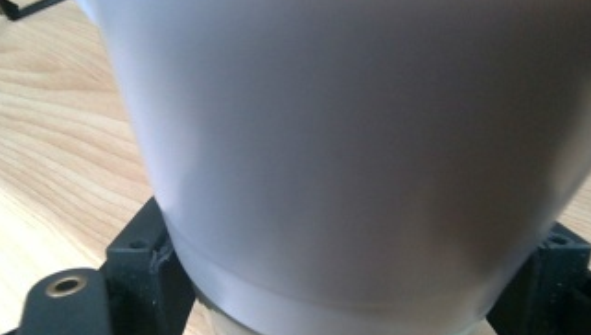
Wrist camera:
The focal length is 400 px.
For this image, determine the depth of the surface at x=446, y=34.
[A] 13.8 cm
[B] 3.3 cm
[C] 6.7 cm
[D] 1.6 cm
[B]
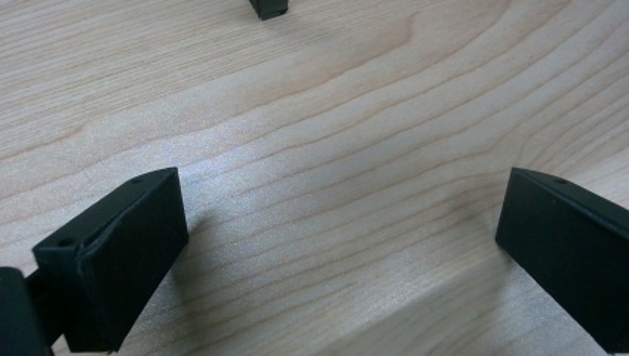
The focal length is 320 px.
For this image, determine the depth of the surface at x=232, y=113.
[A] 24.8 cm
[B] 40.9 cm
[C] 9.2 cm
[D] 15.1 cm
[D]
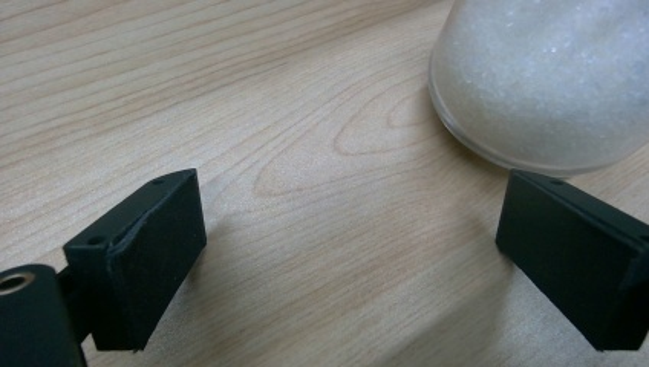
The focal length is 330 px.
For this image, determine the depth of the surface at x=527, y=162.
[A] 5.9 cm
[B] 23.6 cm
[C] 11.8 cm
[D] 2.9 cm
[C]
